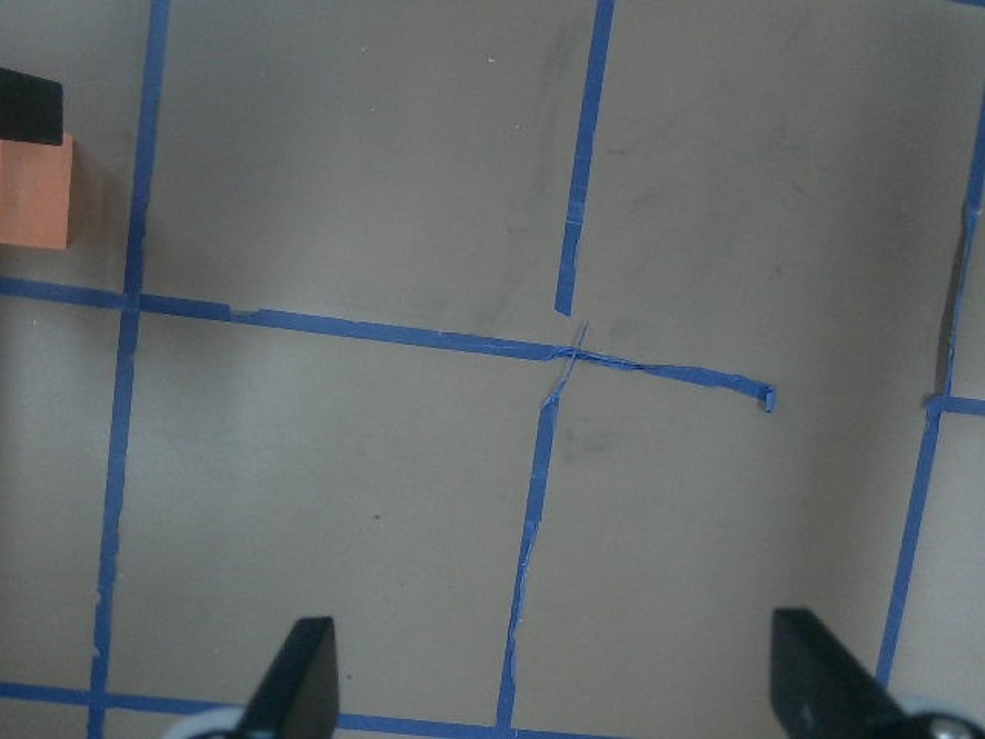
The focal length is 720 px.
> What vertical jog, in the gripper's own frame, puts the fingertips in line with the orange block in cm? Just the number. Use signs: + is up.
14.0
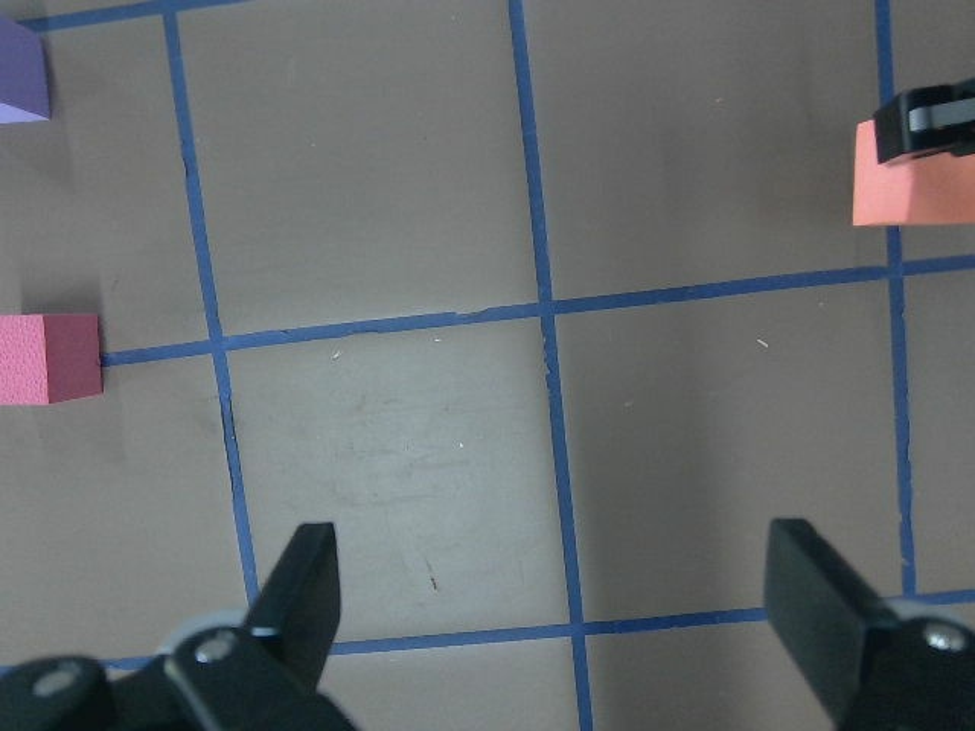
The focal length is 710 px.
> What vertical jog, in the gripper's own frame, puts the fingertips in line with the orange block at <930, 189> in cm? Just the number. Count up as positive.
8.3
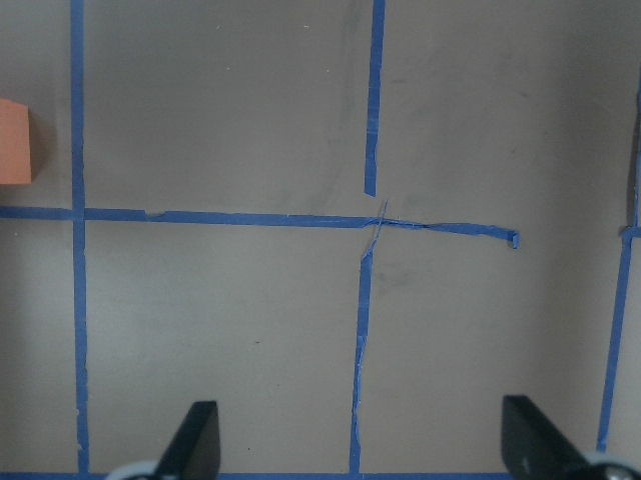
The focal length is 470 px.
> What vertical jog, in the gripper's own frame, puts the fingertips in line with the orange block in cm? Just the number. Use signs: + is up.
13.6
